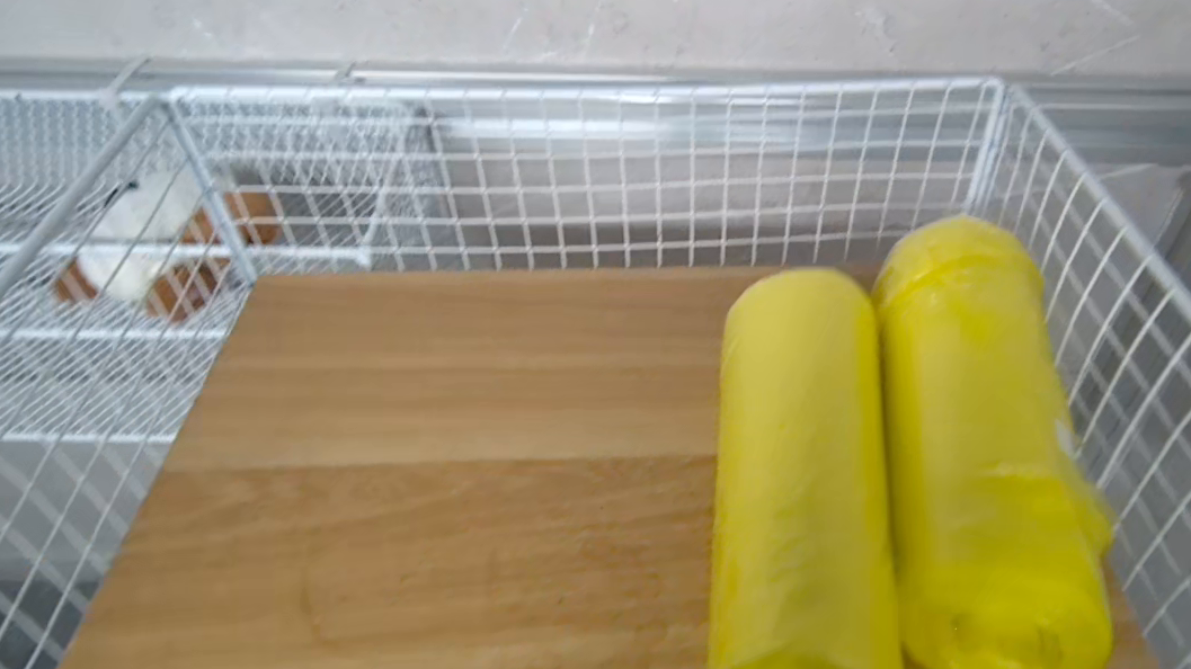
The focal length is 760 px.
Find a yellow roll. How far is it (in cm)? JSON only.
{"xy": [807, 648], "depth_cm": 15.1}
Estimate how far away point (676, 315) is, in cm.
29.0
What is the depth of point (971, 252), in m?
0.232
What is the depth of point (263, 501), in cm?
22.9
